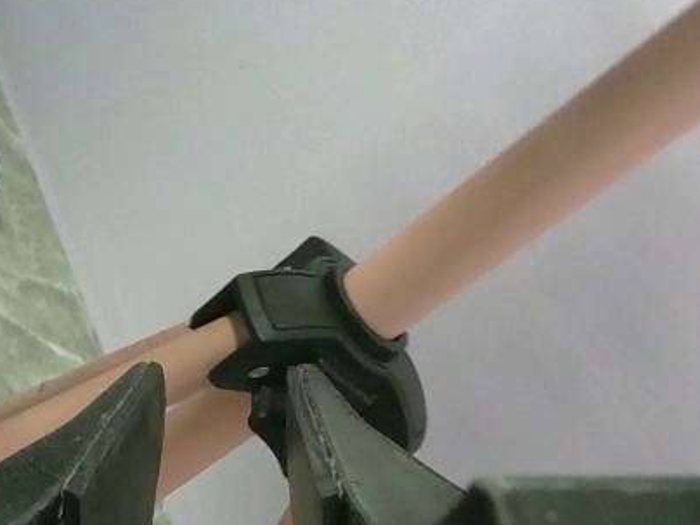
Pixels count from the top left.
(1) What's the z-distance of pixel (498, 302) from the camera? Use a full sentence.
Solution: The range from the camera to pixel (498, 302) is 18 inches.
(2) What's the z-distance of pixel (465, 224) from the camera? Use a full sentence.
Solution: The range from the camera to pixel (465, 224) is 7 inches.
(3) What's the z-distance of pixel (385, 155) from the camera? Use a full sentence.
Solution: The range from the camera to pixel (385, 155) is 19 inches.
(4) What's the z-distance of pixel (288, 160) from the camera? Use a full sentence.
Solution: The range from the camera to pixel (288, 160) is 21 inches.
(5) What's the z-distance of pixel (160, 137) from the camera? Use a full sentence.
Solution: The range from the camera to pixel (160, 137) is 23 inches.
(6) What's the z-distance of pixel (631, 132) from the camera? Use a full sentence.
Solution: The range from the camera to pixel (631, 132) is 6 inches.
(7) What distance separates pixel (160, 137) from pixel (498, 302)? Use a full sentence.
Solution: The distance from pixel (160, 137) to pixel (498, 302) is 12 inches.
